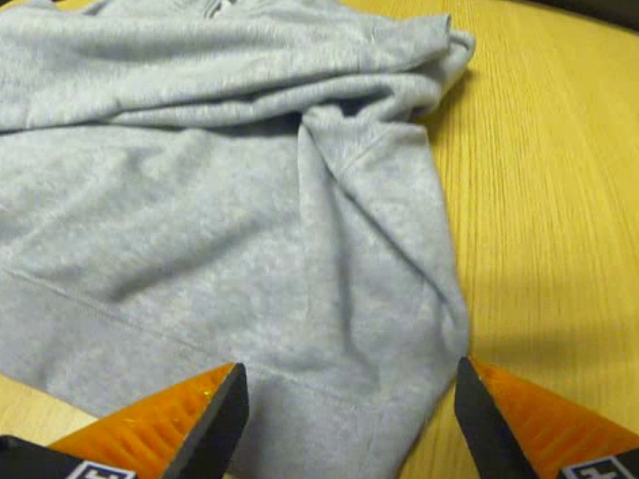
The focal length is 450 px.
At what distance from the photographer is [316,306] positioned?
180mm

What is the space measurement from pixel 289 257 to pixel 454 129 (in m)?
0.159

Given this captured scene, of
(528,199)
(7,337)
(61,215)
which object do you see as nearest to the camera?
(7,337)

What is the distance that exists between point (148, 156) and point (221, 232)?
0.077 m

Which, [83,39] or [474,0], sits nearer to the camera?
[83,39]

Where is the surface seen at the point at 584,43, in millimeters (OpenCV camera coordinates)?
(302, -246, 379)

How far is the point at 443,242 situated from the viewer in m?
0.200

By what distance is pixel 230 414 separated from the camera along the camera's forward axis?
12.9cm

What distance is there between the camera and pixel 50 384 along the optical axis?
0.153 meters

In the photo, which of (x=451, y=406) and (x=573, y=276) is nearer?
(x=451, y=406)

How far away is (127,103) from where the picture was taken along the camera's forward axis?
0.242 m

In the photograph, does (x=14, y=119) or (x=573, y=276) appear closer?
(x=573, y=276)

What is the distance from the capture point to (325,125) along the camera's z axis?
22.6 cm

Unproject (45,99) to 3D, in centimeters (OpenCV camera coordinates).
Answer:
(-19.8, -10.4, 24.8)

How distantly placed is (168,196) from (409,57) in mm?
155

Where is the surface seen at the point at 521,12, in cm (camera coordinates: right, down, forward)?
(24.9, -31.2, 42.2)

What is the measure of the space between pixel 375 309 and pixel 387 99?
0.408 feet

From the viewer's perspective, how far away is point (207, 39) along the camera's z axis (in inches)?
9.64

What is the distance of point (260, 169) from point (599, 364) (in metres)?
0.211

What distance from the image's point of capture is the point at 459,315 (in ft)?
0.594

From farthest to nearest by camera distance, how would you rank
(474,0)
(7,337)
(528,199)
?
(474,0) > (528,199) > (7,337)

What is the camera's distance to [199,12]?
0.361 meters

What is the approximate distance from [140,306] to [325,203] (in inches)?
4.04
